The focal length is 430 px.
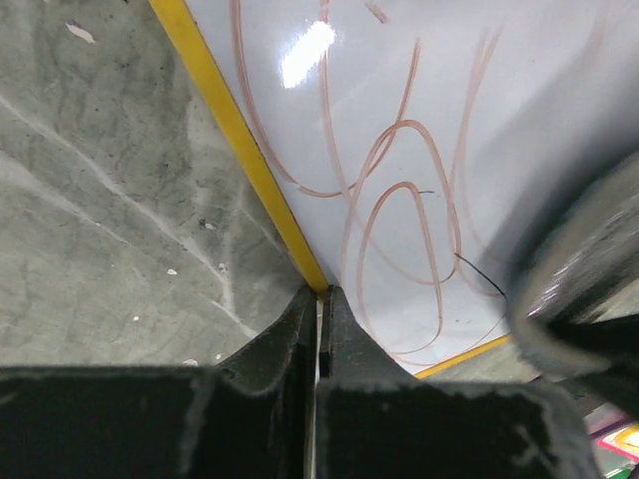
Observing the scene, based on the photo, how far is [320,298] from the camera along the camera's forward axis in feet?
0.461

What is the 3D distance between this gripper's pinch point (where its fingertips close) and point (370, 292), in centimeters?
2.0

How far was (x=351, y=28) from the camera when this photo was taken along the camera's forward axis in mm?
93

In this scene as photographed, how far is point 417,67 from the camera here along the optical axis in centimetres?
10.3

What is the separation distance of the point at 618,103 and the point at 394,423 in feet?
0.457

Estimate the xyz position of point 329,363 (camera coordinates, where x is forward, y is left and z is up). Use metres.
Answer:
(0.082, -0.002, -0.024)

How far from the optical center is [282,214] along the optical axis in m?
0.123

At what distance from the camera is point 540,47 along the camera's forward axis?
107 mm

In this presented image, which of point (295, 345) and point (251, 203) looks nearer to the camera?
point (295, 345)

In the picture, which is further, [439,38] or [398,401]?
[439,38]

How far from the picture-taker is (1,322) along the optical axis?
0.415ft

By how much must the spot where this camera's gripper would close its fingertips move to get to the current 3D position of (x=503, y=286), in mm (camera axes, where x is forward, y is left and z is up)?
(29, -77, -2)

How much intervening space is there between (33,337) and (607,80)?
0.612 feet

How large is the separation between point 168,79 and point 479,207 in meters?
0.101

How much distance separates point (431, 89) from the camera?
0.108 m

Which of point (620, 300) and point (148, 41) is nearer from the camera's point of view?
point (148, 41)

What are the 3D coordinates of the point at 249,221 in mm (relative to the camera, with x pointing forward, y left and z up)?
(124, 20, 5)

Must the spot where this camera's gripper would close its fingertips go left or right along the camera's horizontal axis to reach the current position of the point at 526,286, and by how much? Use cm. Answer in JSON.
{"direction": "right", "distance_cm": 7.5}

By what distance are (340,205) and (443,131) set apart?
0.116ft

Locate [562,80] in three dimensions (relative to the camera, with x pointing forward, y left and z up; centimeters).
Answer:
(11.6, -6.8, 4.4)

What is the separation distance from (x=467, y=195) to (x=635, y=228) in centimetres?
5.9

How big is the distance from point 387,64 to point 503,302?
129 mm

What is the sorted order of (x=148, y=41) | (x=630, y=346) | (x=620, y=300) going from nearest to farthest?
(x=148, y=41) < (x=630, y=346) < (x=620, y=300)

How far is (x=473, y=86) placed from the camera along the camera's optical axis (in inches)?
4.34

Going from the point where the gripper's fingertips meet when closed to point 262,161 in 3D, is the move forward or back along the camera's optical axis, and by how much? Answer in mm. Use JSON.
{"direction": "back", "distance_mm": 39}

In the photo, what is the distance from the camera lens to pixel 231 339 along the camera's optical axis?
0.159 meters

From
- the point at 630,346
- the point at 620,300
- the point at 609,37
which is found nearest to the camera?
the point at 609,37
